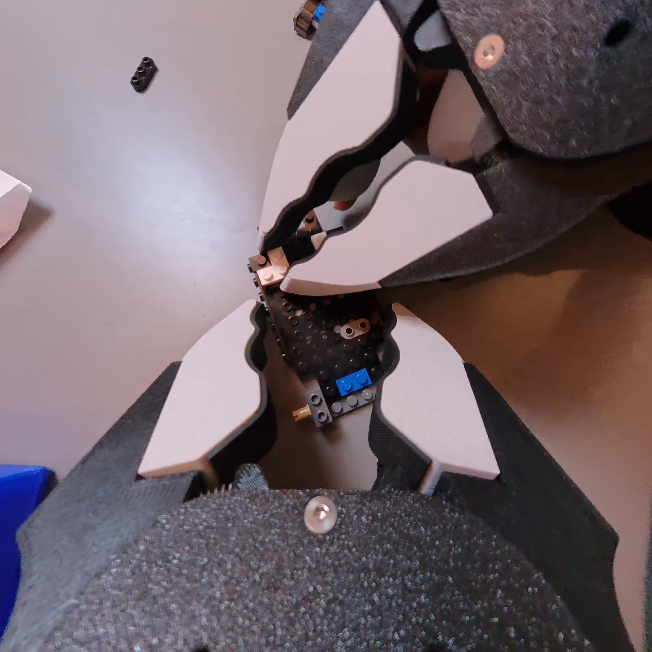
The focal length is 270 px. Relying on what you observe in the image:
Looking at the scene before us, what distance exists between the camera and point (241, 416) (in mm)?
70

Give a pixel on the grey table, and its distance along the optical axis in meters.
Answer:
[123, 211], 0.155 meters

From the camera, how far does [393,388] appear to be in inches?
3.15

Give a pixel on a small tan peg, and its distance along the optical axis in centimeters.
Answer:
[300,413], 12.8 centimeters

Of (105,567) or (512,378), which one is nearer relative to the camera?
(105,567)

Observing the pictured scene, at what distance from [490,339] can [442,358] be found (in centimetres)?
7.3

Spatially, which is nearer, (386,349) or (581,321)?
(386,349)

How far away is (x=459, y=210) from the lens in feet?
0.265

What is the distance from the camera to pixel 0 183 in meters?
0.142

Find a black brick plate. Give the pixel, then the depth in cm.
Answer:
[328, 338], 13.8 cm

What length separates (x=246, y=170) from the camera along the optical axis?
0.164 metres

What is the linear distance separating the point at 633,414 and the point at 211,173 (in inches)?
10.45

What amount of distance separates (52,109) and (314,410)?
9.43 inches

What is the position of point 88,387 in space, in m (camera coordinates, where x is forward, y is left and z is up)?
(0.134, 0.116, -0.030)

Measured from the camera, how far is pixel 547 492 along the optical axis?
0.185 ft

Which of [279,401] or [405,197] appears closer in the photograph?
[405,197]

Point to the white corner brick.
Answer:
[273,271]

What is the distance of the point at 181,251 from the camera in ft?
0.497

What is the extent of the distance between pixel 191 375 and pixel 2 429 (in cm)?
12.4

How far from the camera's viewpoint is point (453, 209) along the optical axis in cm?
8.1

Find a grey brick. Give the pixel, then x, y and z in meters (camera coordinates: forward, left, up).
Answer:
(352, 402), at (0.133, -0.013, -0.037)

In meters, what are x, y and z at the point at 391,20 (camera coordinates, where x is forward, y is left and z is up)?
(0.075, -0.018, 0.083)

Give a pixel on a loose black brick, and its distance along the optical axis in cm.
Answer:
(143, 74), 17.1 cm
